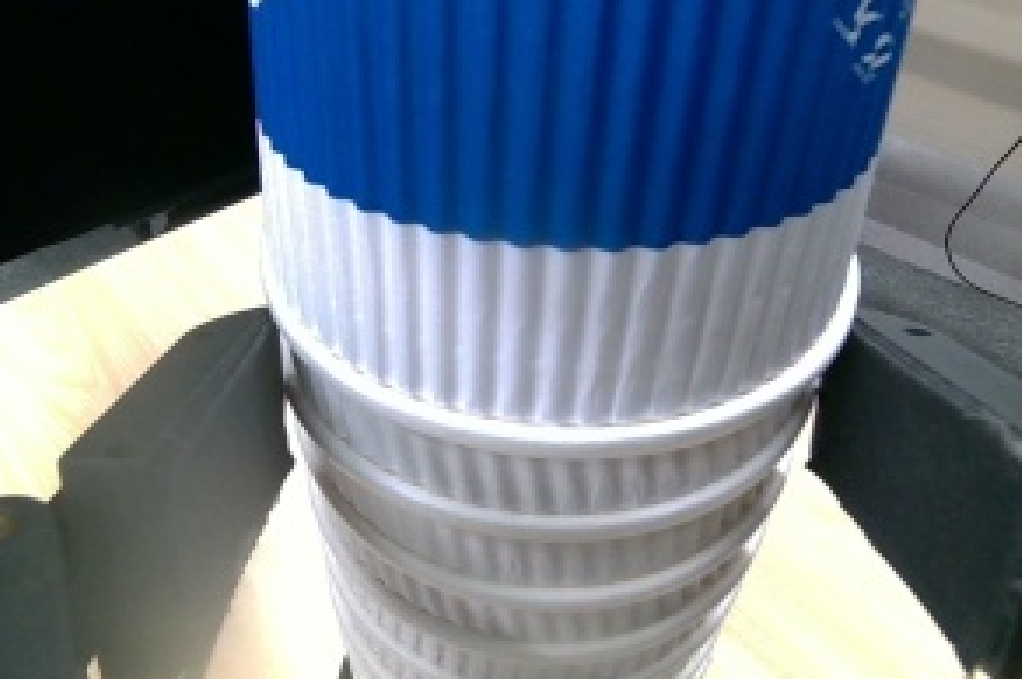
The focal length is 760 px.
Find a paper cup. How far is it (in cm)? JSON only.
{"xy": [579, 68], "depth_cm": 4.9}
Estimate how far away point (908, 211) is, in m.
1.609
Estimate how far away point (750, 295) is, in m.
0.061
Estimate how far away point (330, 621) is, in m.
0.338
